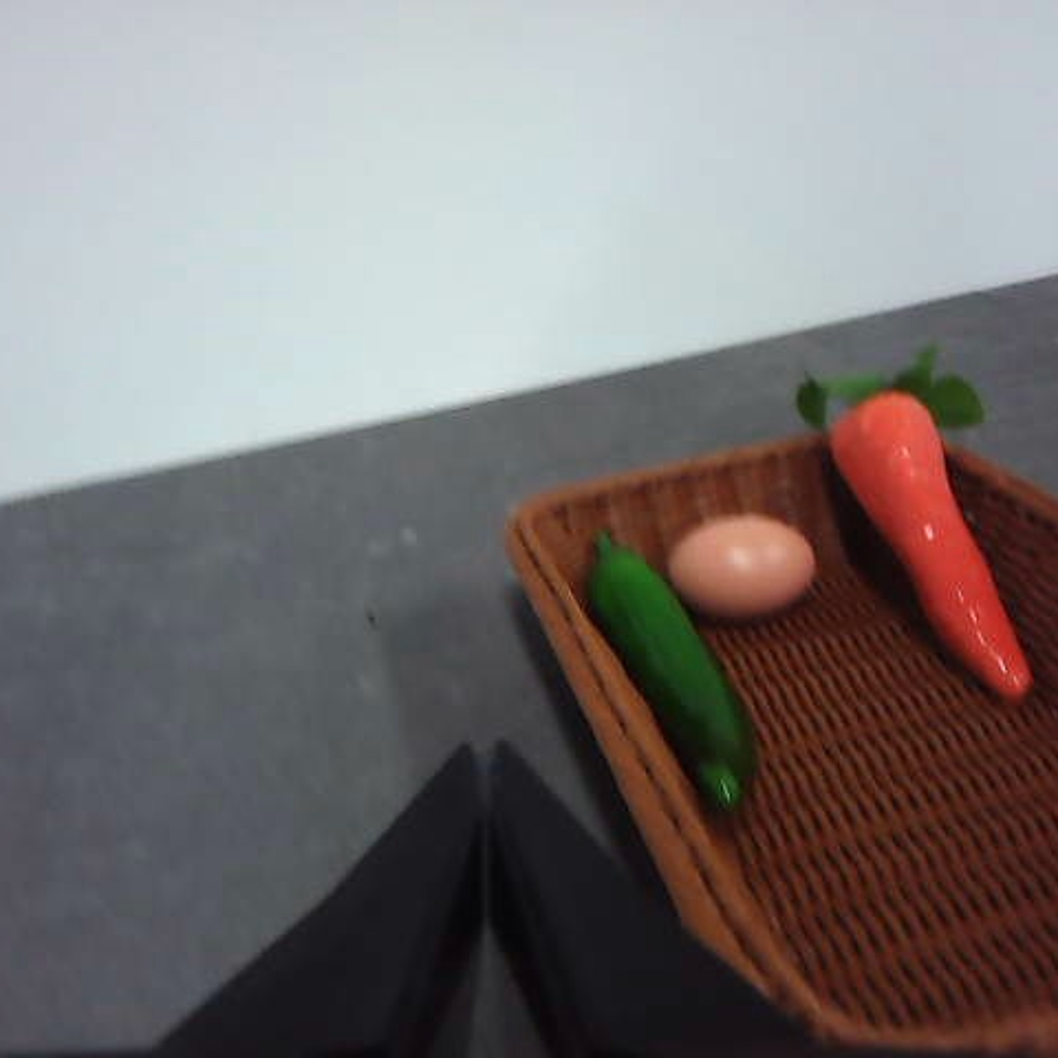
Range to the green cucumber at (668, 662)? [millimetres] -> Approximately 360 millimetres.
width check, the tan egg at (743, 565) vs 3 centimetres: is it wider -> yes
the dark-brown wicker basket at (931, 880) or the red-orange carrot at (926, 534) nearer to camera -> That's the dark-brown wicker basket.
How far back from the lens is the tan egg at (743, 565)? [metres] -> 0.402 metres or so.
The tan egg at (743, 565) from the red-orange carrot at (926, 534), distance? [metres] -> That's roughly 0.069 metres.
